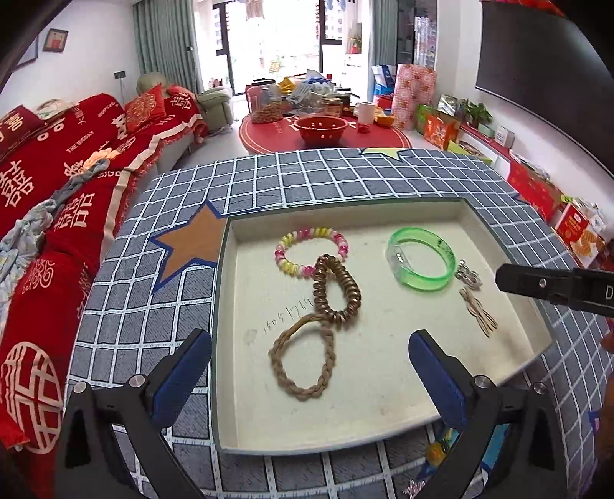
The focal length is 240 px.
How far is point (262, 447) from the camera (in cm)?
12.4
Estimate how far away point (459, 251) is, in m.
0.23
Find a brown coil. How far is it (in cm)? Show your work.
Pixel: (327, 262)
Endpoints: (314, 267), (350, 317)
Apparent size = √((350 - 314)² + (317 - 267)²) = 62 px
Real size ≈ 4.9 cm
Distance = focal length × real size / apparent size = 240 × 4.9 / 62 = 19.0 cm
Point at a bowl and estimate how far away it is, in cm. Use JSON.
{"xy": [318, 130], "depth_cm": 64.3}
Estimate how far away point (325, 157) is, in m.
0.40
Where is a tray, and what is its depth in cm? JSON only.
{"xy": [376, 397], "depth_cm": 14.6}
